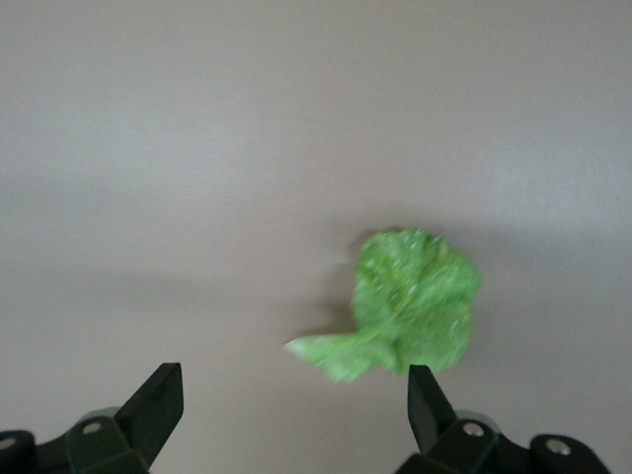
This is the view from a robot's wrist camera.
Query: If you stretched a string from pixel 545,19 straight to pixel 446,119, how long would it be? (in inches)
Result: 4.3 in
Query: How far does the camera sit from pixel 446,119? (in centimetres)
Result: 31.4 cm
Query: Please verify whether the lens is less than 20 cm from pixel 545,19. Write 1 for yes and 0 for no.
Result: 0
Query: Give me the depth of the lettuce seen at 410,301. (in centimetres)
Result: 31.8 cm
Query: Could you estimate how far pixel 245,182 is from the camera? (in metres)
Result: 0.319 m
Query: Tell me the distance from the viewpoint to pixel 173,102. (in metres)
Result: 0.310 m
